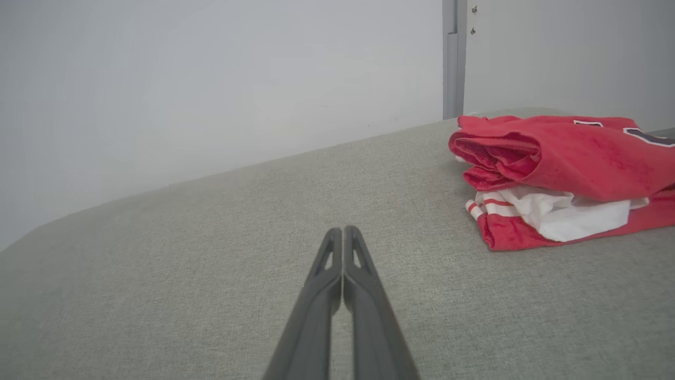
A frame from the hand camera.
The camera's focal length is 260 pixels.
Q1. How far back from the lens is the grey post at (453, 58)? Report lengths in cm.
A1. 58.3 centimeters

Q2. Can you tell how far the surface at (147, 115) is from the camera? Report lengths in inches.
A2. 22.0 inches

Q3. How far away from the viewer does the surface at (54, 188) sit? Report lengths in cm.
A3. 63.2 centimeters

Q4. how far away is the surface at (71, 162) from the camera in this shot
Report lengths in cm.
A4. 59.9 centimeters

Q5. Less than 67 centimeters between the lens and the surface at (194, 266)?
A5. yes

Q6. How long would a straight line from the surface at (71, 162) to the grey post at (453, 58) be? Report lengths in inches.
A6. 36.4 inches

